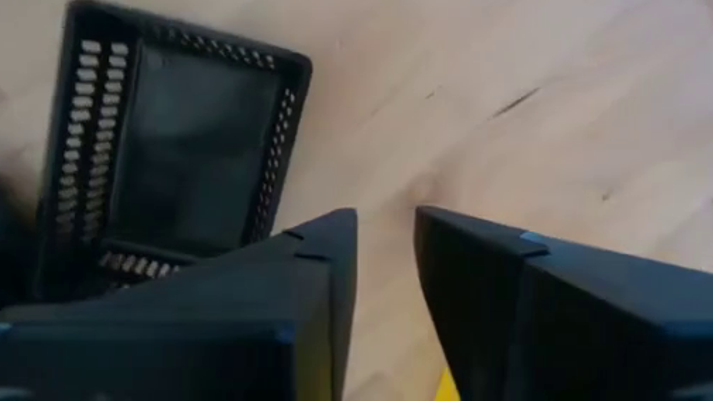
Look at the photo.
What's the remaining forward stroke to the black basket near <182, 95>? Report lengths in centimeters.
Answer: 16.3 cm
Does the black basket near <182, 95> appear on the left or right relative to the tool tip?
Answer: left
